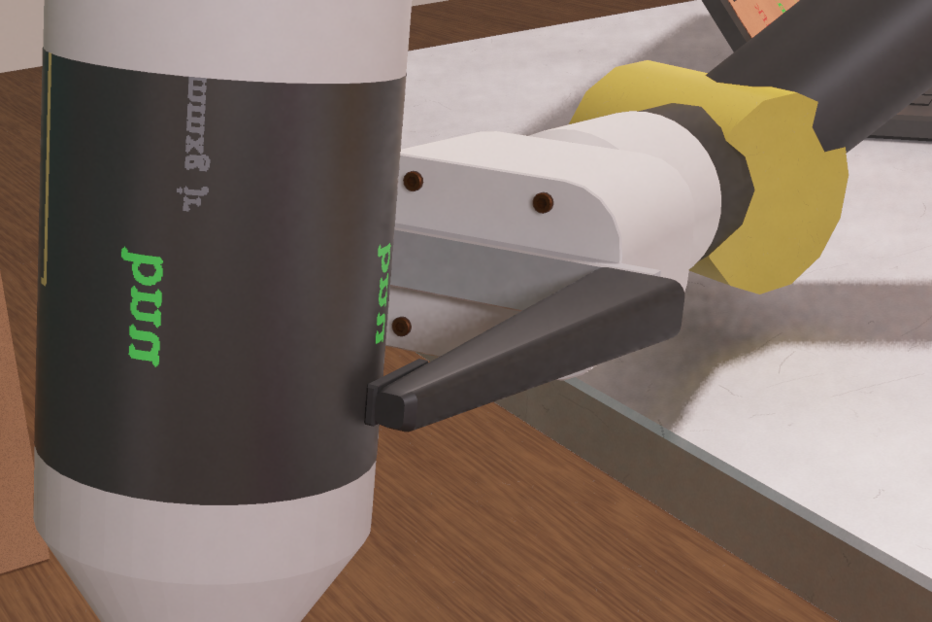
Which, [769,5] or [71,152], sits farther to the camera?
[769,5]

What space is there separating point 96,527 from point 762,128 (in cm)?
31.5

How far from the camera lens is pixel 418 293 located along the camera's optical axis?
1.277ft

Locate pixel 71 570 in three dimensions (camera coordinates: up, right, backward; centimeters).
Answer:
(-4.4, -6.7, -27.0)

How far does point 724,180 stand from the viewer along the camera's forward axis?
19.34 inches

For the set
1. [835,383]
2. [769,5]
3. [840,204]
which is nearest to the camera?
[835,383]

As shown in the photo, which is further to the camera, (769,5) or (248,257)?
(769,5)

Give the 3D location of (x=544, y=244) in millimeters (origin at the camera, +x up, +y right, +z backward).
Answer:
(16, 18, -373)

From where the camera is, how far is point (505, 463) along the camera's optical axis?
6.637 ft

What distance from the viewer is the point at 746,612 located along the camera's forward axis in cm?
166.8

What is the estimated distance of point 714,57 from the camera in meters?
0.928

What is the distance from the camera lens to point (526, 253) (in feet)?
1.209

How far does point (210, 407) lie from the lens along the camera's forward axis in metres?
0.252

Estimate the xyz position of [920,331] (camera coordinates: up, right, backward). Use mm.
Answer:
(-7, 152, -528)

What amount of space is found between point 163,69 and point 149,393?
51 millimetres

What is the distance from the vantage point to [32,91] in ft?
13.776

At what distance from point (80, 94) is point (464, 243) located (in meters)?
0.143

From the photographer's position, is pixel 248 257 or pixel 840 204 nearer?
pixel 248 257

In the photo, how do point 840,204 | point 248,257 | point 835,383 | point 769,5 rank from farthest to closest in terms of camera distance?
point 769,5
point 840,204
point 835,383
point 248,257

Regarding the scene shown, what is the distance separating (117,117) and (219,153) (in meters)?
0.017

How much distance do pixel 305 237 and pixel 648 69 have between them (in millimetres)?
335

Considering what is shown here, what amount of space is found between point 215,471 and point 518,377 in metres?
0.067

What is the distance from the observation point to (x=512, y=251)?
370 millimetres
